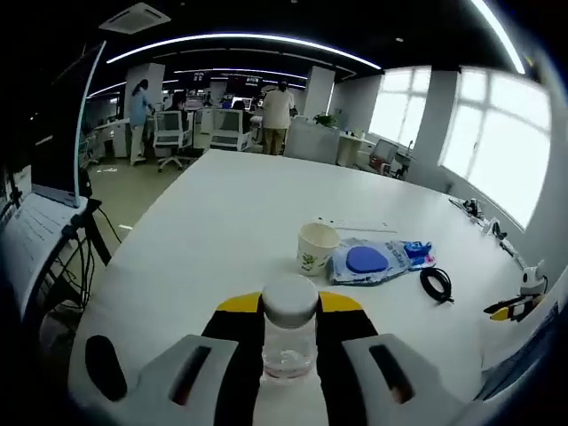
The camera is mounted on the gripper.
Please report the distance between the lens and the spot at (374, 145). Answer: 3079 millimetres
The spot at (206, 302) is less than 500 millimetres from camera, true? Answer: yes
What's the spatial distance between the spot at (185, 296) and the spot at (143, 309)? Answer: 82 millimetres
Which one is less deep in the scene, the spot at (229, 251) or the spot at (272, 137)? Answer: the spot at (229, 251)
I want the one farther from the camera, the spot at (143, 309) or the spot at (420, 145). Answer: the spot at (420, 145)
